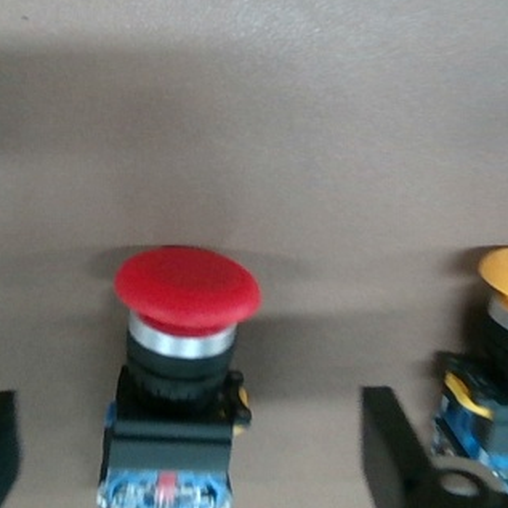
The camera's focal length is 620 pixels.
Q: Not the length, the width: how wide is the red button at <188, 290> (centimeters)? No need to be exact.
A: 4 cm
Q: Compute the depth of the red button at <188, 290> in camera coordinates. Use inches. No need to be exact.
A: 6 in
